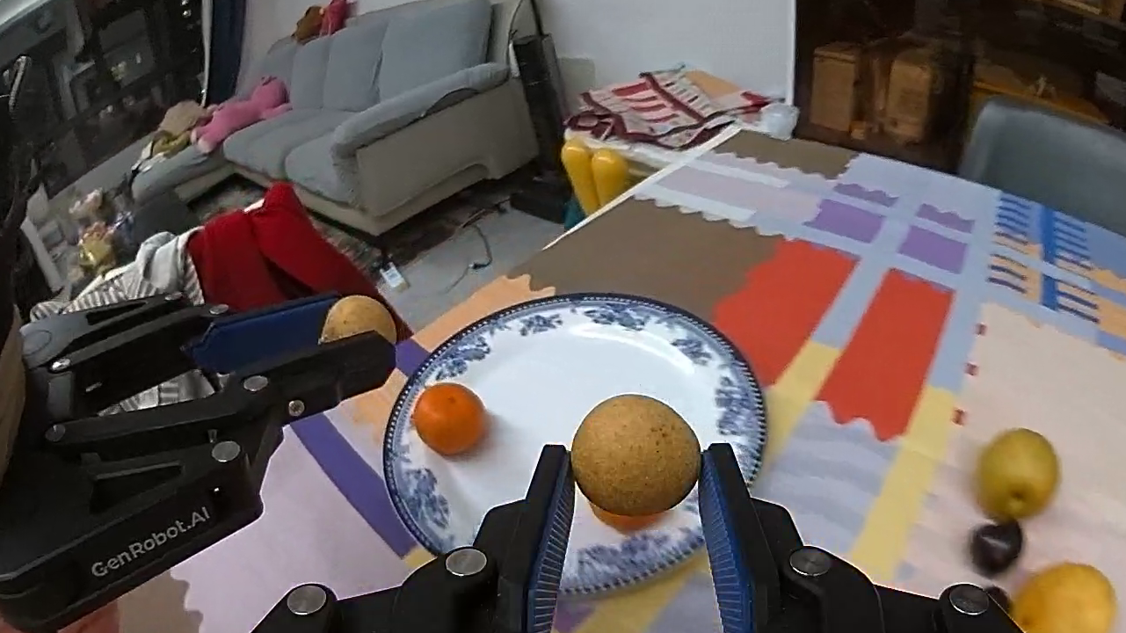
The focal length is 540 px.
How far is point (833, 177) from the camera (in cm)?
55.2
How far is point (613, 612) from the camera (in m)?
0.21
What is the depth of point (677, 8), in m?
1.55
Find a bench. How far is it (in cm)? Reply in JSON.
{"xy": [1066, 378], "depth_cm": 29.1}
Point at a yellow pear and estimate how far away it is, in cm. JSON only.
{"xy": [1018, 471], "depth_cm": 20.3}
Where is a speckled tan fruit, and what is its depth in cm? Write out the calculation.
Location: (636, 455)
Edges: (599, 402), (668, 511)
Size in the image = sqrt((668 - 599)**2 + (511 - 402)**2) = 129 px
Real size ~ 2.8 cm
Distance = focal length * real size / size in the image = 540 * 2.8 / 129 = 11.7 cm
